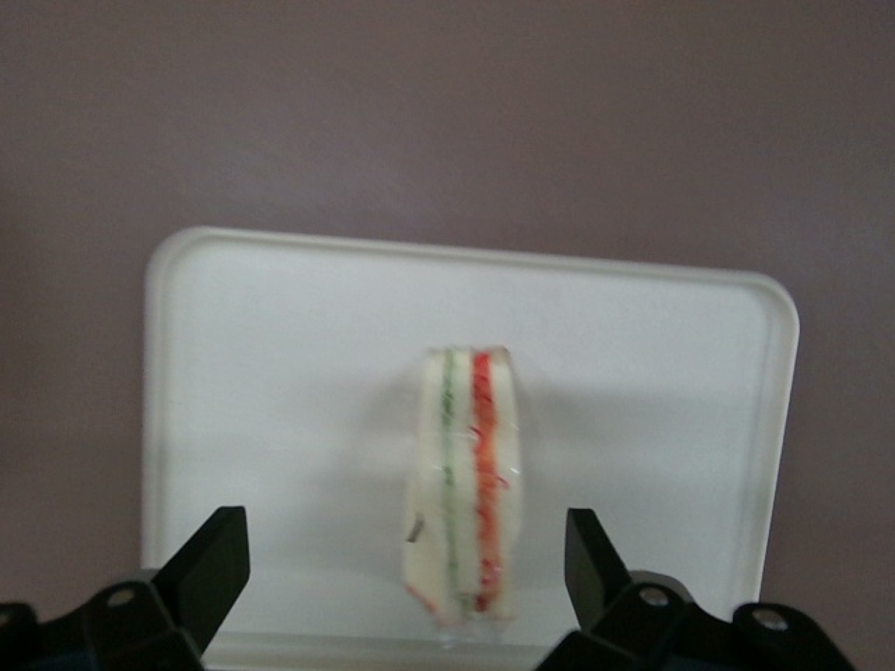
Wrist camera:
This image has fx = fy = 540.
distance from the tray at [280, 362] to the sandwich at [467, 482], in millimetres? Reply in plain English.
A straight line from the tray to the sandwich would be 132 mm long.
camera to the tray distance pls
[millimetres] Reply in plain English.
The tray lies at roughly 318 mm from the camera.
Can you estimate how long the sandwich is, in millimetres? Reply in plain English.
At its longest, the sandwich measures roughly 147 mm.
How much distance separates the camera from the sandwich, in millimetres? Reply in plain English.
The sandwich sits 271 mm from the camera.
